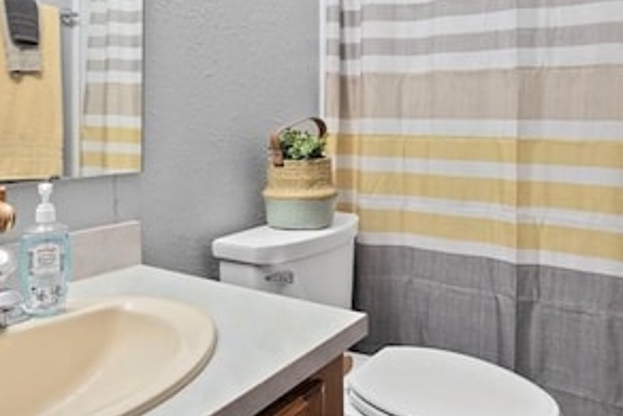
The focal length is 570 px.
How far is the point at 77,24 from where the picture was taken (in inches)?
35.9

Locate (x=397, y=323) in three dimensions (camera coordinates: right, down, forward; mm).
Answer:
(247, 313, 1685)

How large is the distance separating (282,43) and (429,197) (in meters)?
0.58

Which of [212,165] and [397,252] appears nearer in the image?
[212,165]

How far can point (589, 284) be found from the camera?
1395 mm

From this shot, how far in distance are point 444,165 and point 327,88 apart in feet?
1.35

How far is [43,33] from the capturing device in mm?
865

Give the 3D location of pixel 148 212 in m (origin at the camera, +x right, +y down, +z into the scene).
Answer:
(-0.32, 0.00, 1.11)

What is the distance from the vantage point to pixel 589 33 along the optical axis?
1302mm

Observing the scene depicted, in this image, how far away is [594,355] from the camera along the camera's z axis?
4.64 feet

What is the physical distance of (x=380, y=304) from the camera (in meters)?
1.70

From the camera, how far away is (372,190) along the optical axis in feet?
5.45

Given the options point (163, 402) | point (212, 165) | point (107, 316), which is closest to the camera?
point (163, 402)

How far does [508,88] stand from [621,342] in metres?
0.65

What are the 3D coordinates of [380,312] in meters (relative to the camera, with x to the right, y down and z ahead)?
(0.20, 0.29, 1.70)

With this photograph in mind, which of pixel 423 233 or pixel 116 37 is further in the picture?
pixel 423 233

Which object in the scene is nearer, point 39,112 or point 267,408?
point 267,408

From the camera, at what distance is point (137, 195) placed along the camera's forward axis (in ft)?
3.54

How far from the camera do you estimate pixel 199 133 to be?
1.22 meters

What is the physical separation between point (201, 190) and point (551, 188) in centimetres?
85

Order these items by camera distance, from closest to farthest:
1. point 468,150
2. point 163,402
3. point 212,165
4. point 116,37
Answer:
point 163,402 < point 116,37 < point 212,165 < point 468,150

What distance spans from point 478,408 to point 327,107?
2.90 feet

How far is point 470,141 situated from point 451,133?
0.19 feet
